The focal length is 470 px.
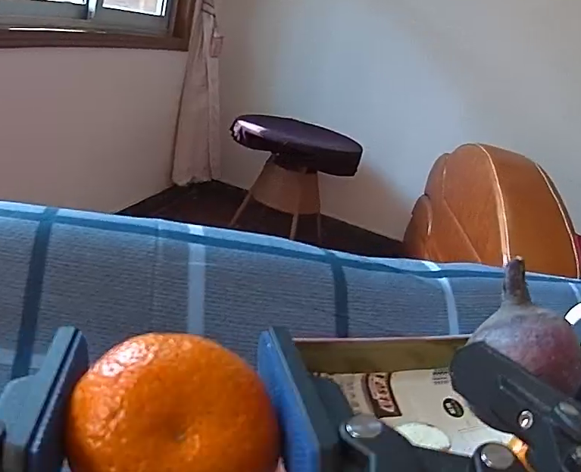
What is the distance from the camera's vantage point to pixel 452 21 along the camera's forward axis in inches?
83.51

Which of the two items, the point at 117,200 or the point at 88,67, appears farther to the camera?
the point at 117,200

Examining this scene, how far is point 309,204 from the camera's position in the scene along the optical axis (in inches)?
84.56

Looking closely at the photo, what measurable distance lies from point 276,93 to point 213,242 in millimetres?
2262

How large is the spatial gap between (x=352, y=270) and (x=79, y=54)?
145.3cm

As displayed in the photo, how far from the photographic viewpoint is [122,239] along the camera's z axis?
11.41 inches

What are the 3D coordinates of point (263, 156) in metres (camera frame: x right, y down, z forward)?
(-0.142, -0.430, 2.498)

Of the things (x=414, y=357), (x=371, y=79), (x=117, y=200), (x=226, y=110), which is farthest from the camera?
(x=226, y=110)

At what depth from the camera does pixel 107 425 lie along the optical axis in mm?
76

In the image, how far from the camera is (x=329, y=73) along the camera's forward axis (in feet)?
7.734

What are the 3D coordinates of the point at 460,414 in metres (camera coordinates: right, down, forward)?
(0.131, 0.127, 0.308)

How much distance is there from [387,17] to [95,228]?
7.561 feet

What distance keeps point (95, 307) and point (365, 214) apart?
238.4cm

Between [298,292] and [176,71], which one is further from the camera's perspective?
[176,71]

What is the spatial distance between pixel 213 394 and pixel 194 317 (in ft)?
0.685

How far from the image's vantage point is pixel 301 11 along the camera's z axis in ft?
7.430

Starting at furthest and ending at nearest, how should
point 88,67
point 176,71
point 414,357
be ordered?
1. point 176,71
2. point 88,67
3. point 414,357

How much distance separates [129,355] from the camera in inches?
3.42

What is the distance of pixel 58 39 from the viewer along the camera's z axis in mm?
1249

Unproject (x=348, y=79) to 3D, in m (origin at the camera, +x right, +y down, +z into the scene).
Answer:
(0.331, -0.808, 2.350)

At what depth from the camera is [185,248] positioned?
0.303 m

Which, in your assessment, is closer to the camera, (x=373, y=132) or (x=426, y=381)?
(x=426, y=381)

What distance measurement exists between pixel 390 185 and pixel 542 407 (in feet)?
8.038
